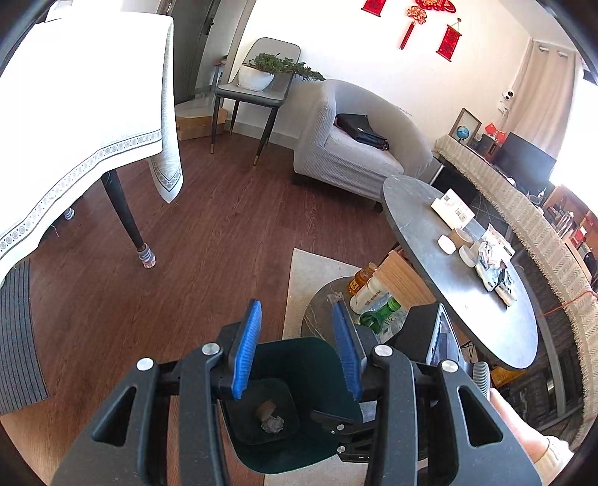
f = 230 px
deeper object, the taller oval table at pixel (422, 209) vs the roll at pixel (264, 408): the roll
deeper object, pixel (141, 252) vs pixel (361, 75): pixel (361, 75)
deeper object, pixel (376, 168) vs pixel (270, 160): pixel (270, 160)
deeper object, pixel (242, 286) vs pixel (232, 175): pixel (232, 175)
